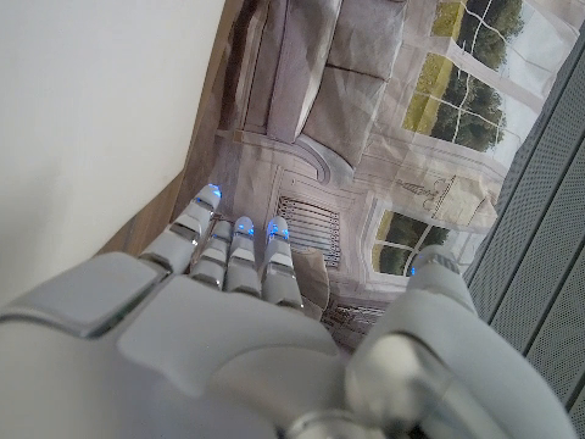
Operator: How much more remote from the camera is pixel (570, 99) than pixel (475, 110) in cm?
Robot: about 76.6 cm
Operator: I want to know how far pixel (266, 104) is from pixel (254, 90). I need it in cm.
Robot: about 3.8 cm
Operator: Pixel (152, 190) is less than 20 cm from camera, true?
Robot: no
Operator: how far away is pixel (321, 187) from pixel (475, 110)
I need it in cm.
Robot: about 38.2 cm
Operator: Quick sanity check: pixel (422, 105) more than 30 cm out from the camera?
Robot: yes
